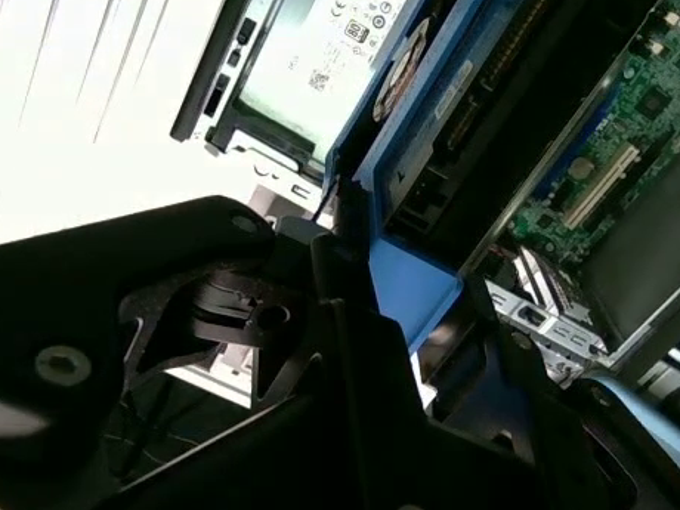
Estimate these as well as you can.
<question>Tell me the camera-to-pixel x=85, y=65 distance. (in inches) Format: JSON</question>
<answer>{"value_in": 20.0}</answer>
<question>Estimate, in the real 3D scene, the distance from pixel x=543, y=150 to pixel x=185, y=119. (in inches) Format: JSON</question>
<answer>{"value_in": 10.2}</answer>
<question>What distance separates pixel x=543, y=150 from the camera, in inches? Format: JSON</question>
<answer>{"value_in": 5.1}</answer>
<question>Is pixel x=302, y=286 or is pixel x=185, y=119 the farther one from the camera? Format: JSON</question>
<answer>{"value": "pixel x=185, y=119"}</answer>
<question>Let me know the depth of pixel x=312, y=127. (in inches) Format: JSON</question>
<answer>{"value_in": 14.0}</answer>
